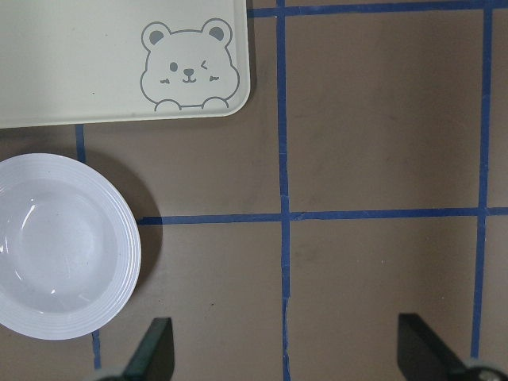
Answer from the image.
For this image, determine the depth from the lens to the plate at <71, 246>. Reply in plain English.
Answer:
The camera's distance to the plate at <71, 246> comes out to 17.7 inches.
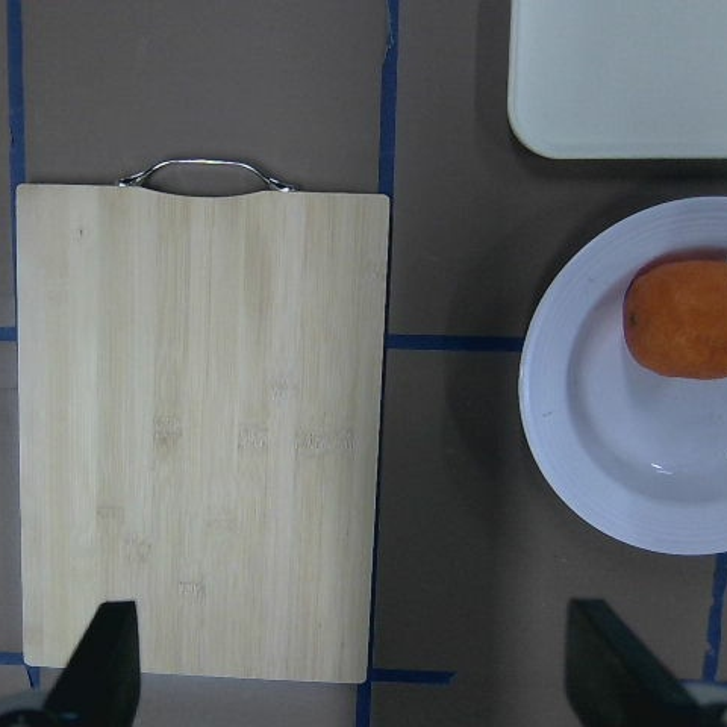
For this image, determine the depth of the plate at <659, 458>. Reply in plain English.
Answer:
The camera's distance to the plate at <659, 458> comes out to 18.2 inches.
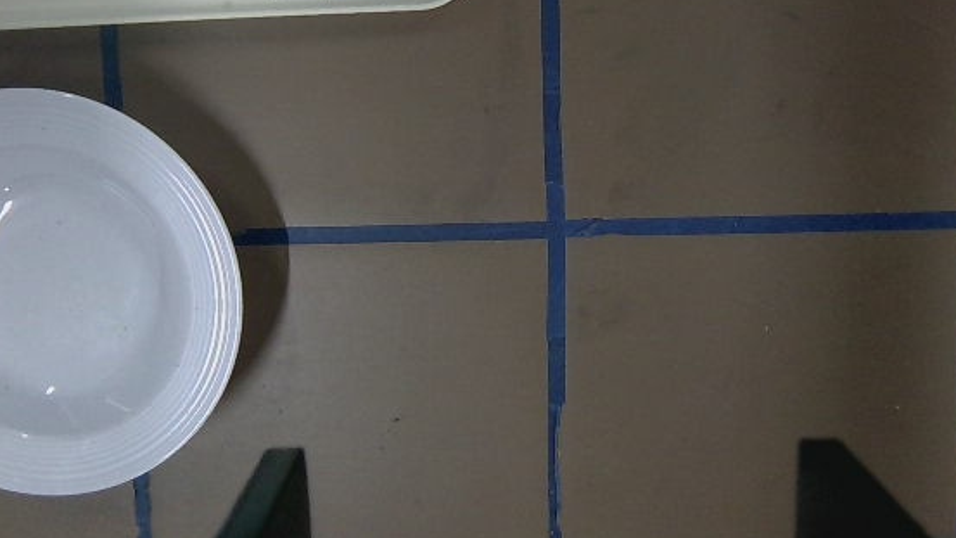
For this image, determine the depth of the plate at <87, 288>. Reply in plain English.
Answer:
The camera's distance to the plate at <87, 288> comes out to 17.7 inches.
